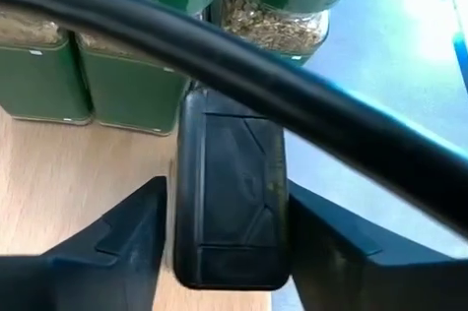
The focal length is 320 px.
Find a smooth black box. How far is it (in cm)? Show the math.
Position in the image: (230, 198)
Endpoints: (176, 188), (287, 188)
Apparent span = 287 - 176 = 111 px
Real span ≈ 2.9 cm
Depth = focal length × real span / apparent span = 320 × 2.9 / 111 = 8.4 cm
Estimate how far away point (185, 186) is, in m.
0.084
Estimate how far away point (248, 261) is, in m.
0.080
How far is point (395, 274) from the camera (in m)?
0.051
